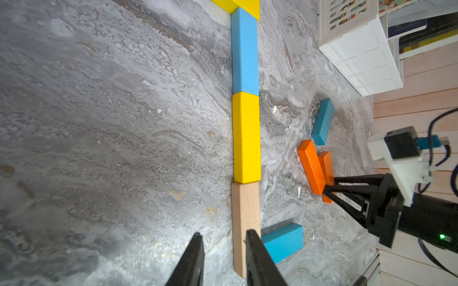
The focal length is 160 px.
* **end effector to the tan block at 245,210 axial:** 5.6 centimetres
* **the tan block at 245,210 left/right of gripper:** right
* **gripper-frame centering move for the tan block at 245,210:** right: 2.0 centimetres and down: 4.1 centimetres
